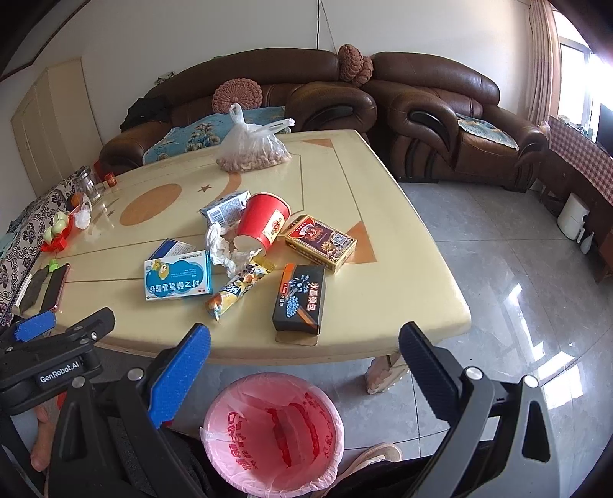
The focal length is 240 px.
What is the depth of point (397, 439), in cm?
47.7
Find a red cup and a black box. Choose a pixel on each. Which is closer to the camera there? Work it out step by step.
Red cup: pixel (267, 213), depth ≈ 33.8 cm
Black box: pixel (299, 307), depth ≈ 25.5 cm
Comparison: 25.5 < 33.8
Closer to the camera: black box
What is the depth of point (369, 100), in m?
0.987
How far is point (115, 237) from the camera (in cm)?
44.8
